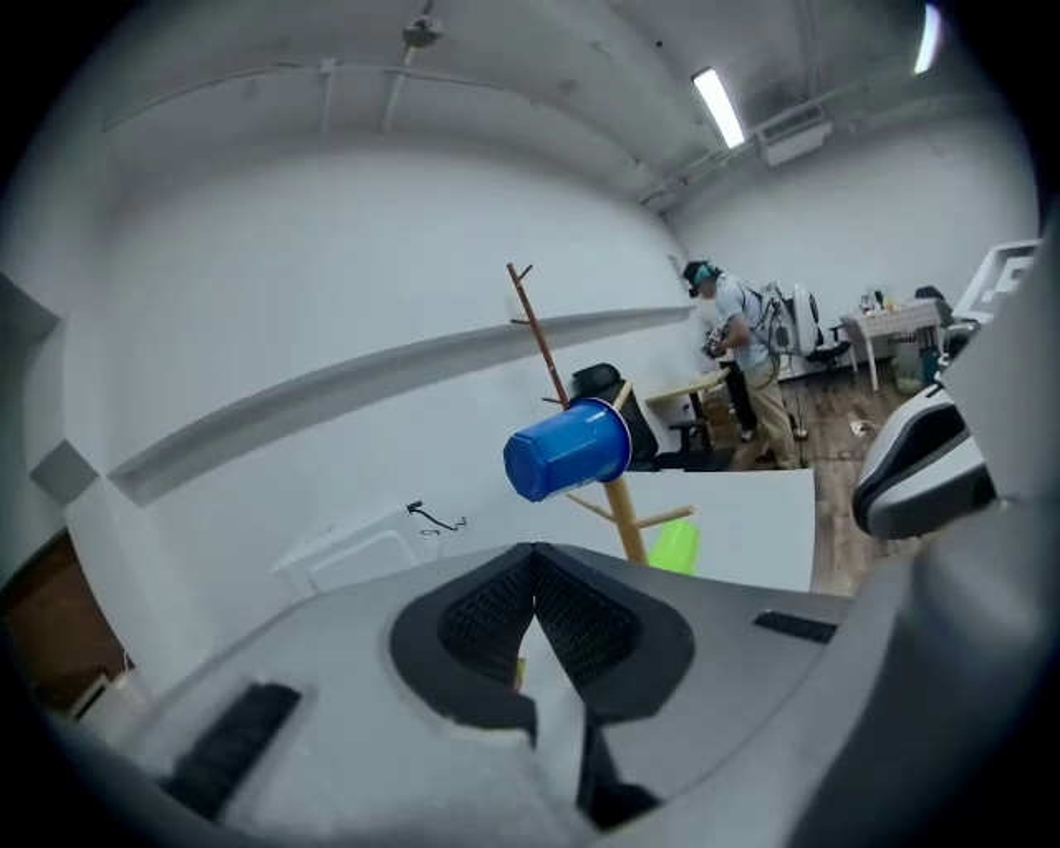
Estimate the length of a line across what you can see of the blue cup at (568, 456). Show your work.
Real size ≈ 4.9 cm
Edges: (557, 415), (577, 486)
Size in the image = √((577 - 557)² + (486 - 415)²) = 74 px
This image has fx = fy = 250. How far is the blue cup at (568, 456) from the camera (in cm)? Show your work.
Depth = focal length · real size / size in the image = 250 · 4.9 / 74 = 16.6 cm
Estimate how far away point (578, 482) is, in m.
0.165
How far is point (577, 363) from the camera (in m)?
1.586
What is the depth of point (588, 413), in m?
0.178
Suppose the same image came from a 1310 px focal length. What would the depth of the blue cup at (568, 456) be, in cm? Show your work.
Depth = focal length · real size / size in the image = 1310 · 4.9 / 74 = 86.7 cm
